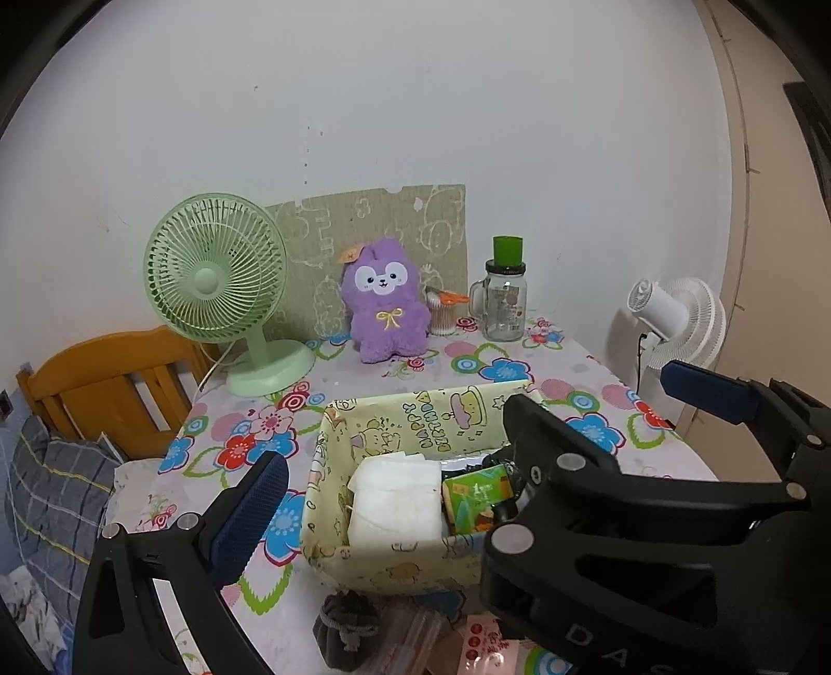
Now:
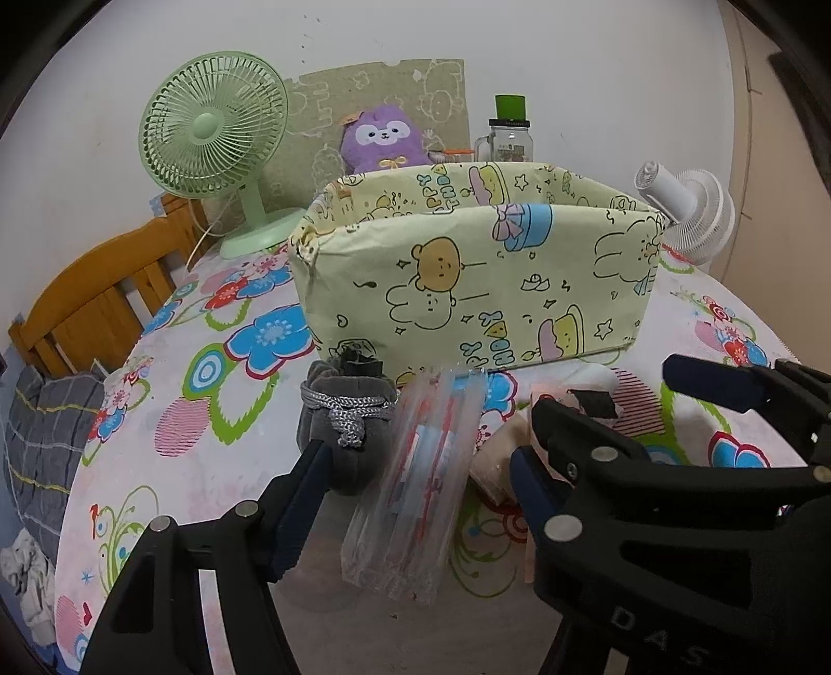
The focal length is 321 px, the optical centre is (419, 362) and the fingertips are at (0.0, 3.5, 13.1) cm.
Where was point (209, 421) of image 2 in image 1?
[240, 592]
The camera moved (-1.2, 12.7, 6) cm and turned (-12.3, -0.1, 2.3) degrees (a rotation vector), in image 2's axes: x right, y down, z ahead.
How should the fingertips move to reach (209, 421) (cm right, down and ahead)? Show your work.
In image 1: (240, 592)
Lens distortion: too large to triangulate
Depth: about 17.8 cm
Right of the camera: about -14.0 cm
Down from the camera: about 3.9 cm
Offset = (right, down, depth) - fingertips = (-14.0, 3.9, 17.8) - (0.0, 3.5, 13.1) = (-14.0, 0.4, 4.7) cm
Is that point where the fingertips would close? no
